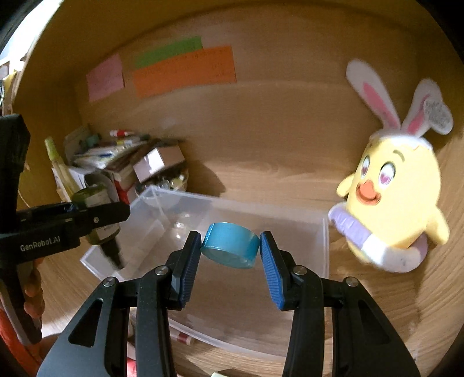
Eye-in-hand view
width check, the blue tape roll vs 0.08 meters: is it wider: nope
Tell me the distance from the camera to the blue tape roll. 0.106 meters
